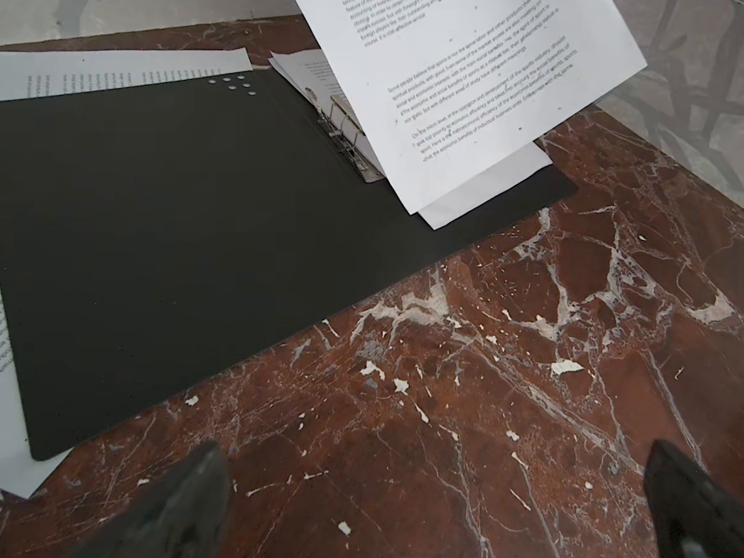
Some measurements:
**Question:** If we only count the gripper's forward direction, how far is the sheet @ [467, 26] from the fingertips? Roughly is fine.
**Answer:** Roughly 29 cm.

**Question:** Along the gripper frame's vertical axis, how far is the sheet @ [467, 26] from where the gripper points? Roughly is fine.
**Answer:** Shift 7 cm up.

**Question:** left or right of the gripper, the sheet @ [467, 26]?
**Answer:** It's right for the sheet @ [467, 26].

